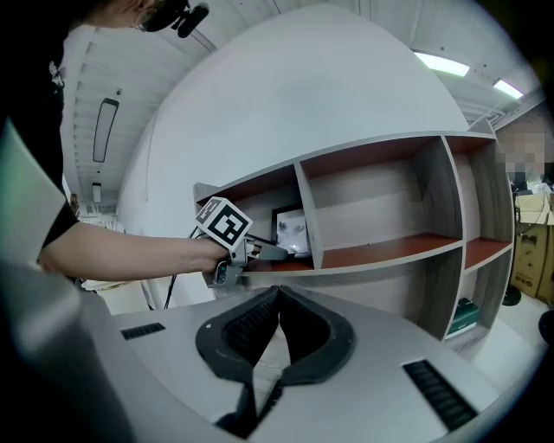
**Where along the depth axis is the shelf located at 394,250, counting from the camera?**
The estimated depth of the shelf located at 394,250 from the camera is 20.8 centimeters.

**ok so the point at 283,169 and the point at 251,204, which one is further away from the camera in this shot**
For the point at 283,169 versus the point at 251,204, the deeper object is the point at 251,204.

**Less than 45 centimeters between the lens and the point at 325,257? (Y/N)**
Y

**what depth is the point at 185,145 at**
Looking through the camera, the point at 185,145 is about 57.7 centimeters away.

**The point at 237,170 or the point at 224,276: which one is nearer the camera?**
Between the point at 237,170 and the point at 224,276, the one that comes first in depth is the point at 224,276.

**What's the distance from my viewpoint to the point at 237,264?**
The z-distance from the camera to the point at 237,264 is 22.3 centimeters.

